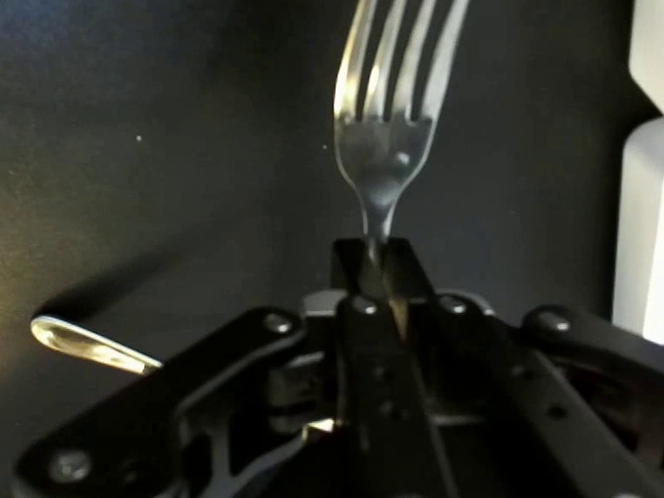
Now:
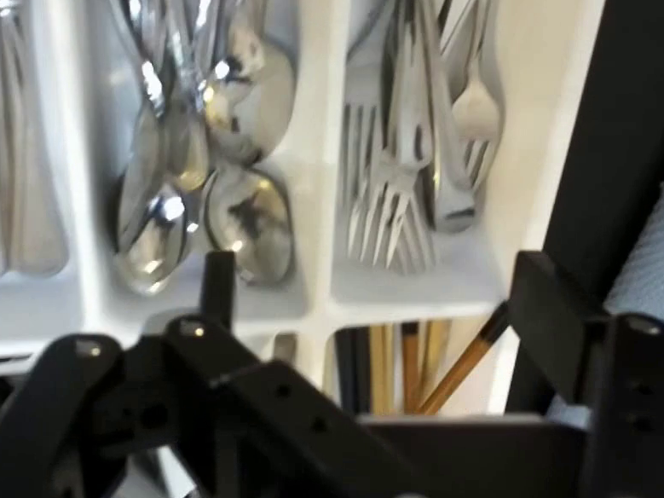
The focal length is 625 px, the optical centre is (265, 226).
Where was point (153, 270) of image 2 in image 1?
out of view
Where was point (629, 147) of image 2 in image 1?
out of view
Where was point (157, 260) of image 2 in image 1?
out of view
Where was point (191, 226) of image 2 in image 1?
out of view
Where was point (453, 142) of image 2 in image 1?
out of view
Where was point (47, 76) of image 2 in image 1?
out of view
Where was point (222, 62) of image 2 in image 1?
out of view
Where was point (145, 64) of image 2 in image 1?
out of view
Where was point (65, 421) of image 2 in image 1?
on the gripper
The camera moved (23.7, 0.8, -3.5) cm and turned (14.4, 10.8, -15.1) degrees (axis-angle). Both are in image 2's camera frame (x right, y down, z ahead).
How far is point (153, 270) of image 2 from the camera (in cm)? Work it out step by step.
In image 1: out of view, so can't triangulate
Depth by eye ≈ 25.4 cm
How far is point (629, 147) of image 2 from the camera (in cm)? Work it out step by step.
In image 1: out of view, so can't triangulate
Depth by eye ≈ 30.9 cm
